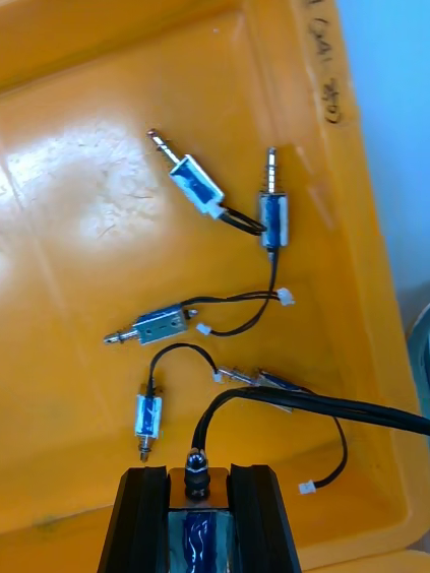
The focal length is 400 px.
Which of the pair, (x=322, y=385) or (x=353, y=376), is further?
(x=322, y=385)

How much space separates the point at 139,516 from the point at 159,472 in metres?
0.01

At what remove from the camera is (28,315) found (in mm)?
242

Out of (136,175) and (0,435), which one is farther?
(0,435)

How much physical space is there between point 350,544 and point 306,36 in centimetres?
24.2

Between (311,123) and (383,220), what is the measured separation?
0.10 metres

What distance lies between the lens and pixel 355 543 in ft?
0.69

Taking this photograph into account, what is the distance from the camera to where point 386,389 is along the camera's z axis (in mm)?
189

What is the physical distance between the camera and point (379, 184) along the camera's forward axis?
232mm

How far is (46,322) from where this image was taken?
24.3 centimetres

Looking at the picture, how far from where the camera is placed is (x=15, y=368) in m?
0.25

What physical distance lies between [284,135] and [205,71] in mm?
54

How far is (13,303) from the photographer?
9.43 inches

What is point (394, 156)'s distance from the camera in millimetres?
229

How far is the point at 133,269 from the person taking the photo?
0.777 ft

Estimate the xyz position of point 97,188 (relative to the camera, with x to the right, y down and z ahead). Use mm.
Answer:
(-67, -56, 225)

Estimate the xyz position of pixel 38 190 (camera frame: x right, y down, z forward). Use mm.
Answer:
(-101, -55, 224)

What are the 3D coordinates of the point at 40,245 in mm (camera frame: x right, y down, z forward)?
(-103, -24, 232)

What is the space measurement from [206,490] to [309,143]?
14.2 centimetres

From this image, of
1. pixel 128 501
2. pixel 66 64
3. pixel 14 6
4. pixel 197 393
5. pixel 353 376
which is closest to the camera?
pixel 128 501

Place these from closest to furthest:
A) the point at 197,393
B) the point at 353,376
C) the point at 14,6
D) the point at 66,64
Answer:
the point at 14,6 → the point at 66,64 → the point at 353,376 → the point at 197,393

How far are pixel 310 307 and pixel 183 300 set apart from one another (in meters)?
0.08

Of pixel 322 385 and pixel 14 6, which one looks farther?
pixel 322 385
